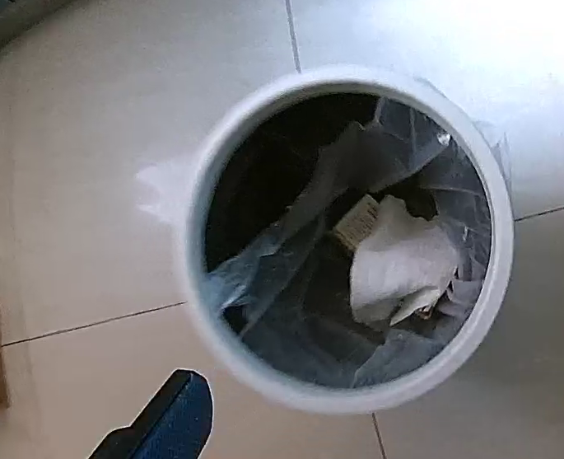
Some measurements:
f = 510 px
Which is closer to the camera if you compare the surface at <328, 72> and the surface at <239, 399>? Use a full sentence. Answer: Between the surface at <328, 72> and the surface at <239, 399>, the one closer to the camera is the surface at <328, 72>.
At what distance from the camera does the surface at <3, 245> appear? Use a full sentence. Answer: In camera coordinates, the surface at <3, 245> has a depth of 829 millimeters.
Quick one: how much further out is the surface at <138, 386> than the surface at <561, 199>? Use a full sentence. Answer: Compared with the surface at <561, 199>, the surface at <138, 386> is farther from the lens by 174 millimeters.
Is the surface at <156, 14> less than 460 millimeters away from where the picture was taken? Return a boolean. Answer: false
